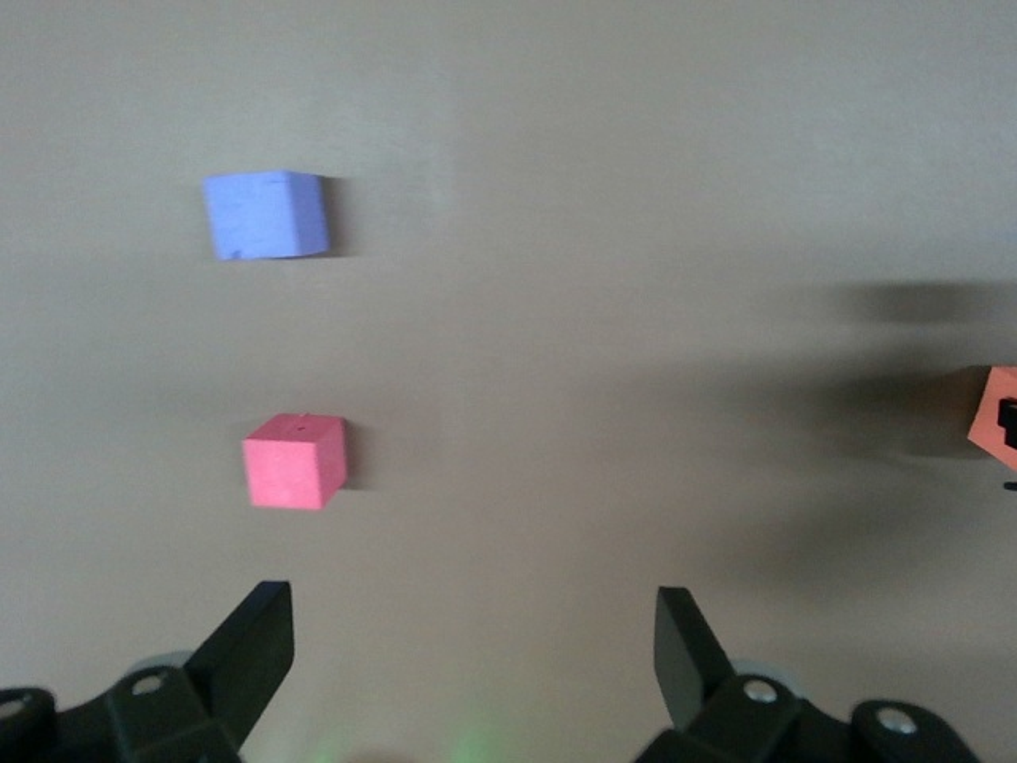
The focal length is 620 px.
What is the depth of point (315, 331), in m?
0.517
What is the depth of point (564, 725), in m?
0.612
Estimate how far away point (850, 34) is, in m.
0.419
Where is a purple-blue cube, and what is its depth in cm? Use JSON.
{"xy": [266, 215], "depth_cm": 43.4}
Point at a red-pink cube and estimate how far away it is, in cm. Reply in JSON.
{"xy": [294, 453], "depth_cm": 48.8}
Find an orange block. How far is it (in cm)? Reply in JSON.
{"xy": [987, 433], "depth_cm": 46.6}
